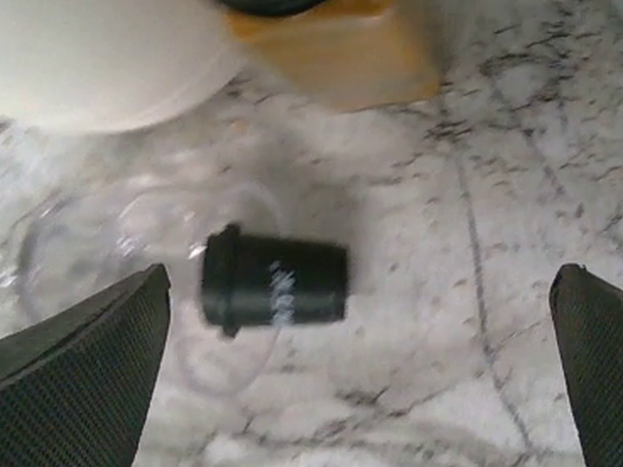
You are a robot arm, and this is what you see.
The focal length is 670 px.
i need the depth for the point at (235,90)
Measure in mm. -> Maybe 237 mm.
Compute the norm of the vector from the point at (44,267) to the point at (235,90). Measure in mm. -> Around 100 mm, point to point.
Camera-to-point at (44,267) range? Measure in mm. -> 260 mm.
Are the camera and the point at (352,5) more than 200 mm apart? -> No
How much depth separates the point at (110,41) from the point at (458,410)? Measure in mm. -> Just about 34 mm.
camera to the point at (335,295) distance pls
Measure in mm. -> Roughly 202 mm.
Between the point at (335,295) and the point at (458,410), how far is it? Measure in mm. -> They're about 55 mm apart.
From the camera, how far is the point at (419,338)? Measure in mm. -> Its depth is about 214 mm.
